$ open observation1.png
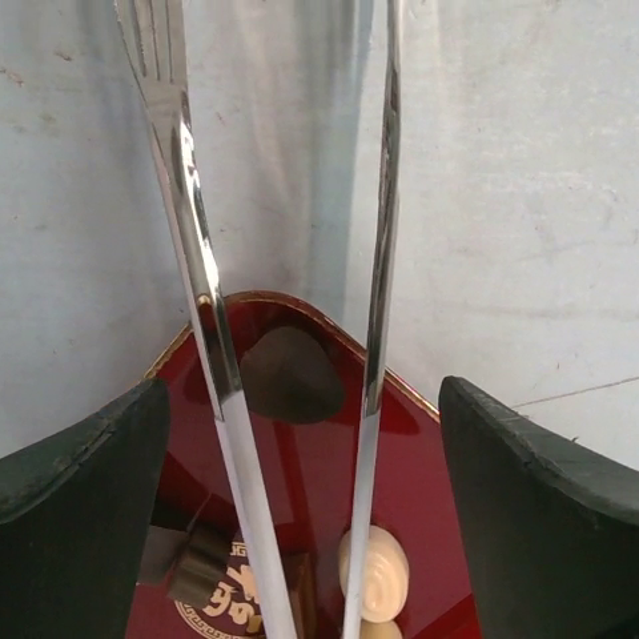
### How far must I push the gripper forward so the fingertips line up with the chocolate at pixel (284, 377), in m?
0.02 meters ahead.

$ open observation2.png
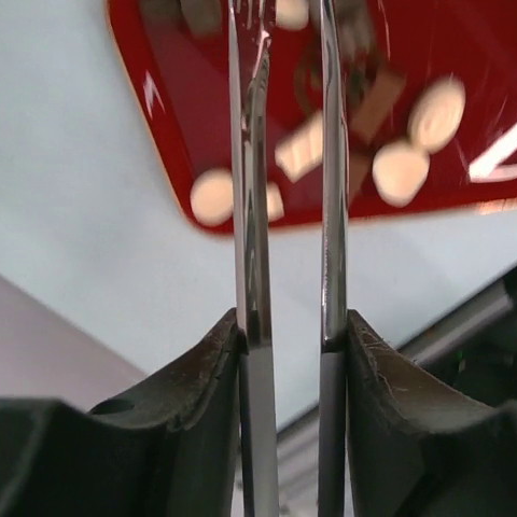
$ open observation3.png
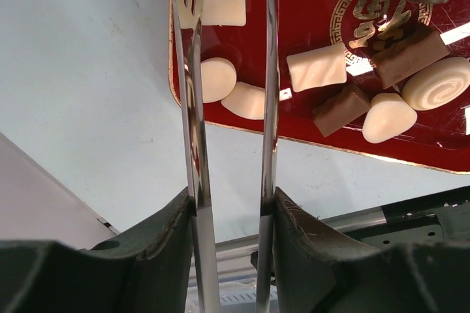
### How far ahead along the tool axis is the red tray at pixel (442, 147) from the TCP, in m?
Something like 0.06 meters.

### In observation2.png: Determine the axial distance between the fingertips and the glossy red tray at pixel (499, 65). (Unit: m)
Something like 0.16 meters.

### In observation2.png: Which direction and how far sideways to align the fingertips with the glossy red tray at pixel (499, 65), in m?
0.11 meters right, approximately.

